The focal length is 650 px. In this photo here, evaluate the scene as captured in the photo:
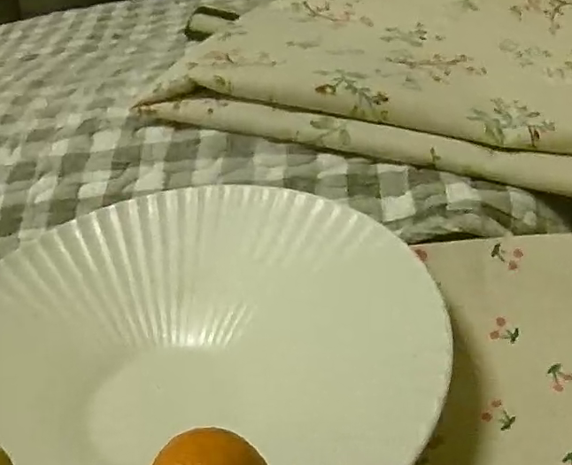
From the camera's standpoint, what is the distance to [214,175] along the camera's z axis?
327mm

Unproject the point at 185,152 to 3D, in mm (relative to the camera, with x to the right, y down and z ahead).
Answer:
(-51, -42, 337)

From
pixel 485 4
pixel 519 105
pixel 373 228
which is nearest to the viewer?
pixel 373 228

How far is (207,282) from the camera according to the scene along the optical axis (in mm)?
289

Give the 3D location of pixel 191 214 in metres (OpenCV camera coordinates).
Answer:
(-0.044, -0.009, 0.307)

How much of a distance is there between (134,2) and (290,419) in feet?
2.005

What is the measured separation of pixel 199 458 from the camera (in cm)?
12.8

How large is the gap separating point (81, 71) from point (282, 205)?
0.270m

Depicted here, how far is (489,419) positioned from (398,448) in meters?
0.061

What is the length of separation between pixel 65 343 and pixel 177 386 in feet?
0.183

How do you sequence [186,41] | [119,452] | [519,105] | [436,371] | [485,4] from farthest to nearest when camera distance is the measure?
1. [186,41]
2. [485,4]
3. [519,105]
4. [119,452]
5. [436,371]

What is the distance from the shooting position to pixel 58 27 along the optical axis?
67.5 cm

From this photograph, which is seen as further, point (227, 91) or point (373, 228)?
point (227, 91)

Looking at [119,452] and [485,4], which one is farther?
[485,4]

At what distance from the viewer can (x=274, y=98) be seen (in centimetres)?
33.4

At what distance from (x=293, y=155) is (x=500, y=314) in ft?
0.426

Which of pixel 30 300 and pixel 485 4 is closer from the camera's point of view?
pixel 30 300

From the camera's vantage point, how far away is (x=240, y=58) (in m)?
0.384

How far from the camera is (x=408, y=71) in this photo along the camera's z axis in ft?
1.177

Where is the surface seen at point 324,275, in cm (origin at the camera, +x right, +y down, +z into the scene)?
(1.6, 1.7, 26.7)

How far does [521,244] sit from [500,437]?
0.090 m

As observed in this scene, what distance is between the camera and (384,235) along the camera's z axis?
264mm

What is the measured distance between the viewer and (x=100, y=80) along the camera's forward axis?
443 millimetres
